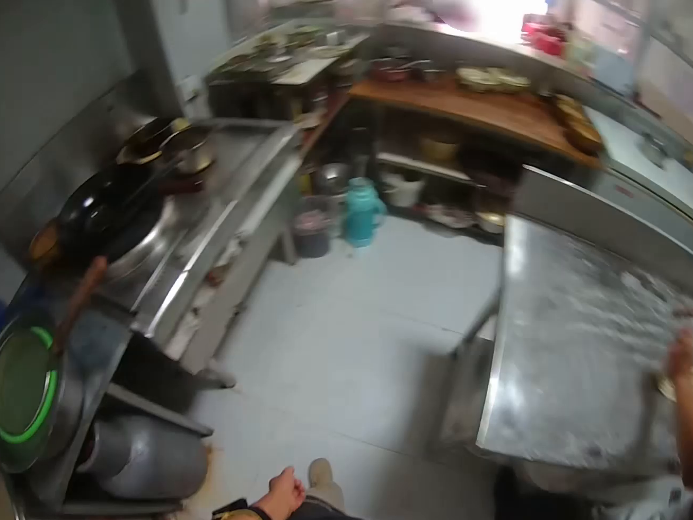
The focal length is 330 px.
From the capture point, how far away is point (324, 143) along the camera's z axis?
1.872 meters

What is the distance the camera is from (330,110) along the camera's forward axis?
1688 mm

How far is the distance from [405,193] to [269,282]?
84.4 centimetres

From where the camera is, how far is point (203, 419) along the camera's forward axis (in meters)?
1.178

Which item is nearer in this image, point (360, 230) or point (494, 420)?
point (494, 420)

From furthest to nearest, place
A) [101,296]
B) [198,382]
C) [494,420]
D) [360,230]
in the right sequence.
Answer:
[360,230], [198,382], [101,296], [494,420]

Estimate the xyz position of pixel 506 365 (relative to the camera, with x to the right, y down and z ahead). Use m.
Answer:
(0.312, 0.195, 0.552)

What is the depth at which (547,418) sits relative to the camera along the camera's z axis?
1.553 feet

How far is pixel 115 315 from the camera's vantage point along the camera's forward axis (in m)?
0.641

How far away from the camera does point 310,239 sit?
1611 mm

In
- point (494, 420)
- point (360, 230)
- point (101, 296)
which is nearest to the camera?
point (494, 420)

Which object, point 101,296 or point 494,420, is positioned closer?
point 494,420

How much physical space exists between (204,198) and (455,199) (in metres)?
1.280

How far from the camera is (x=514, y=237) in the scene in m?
0.728

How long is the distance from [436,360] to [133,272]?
1.147 metres

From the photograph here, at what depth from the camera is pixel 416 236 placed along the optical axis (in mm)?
1799

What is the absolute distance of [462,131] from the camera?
1445 millimetres

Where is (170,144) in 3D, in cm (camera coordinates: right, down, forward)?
(-59.5, -41.2, 95.8)

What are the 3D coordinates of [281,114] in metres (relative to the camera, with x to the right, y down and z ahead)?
(-0.262, -0.607, 1.234)

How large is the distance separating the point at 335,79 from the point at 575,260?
1615mm

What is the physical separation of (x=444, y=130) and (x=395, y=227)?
0.600 meters

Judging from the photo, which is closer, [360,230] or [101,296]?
[101,296]

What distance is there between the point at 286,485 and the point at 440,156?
155.8cm
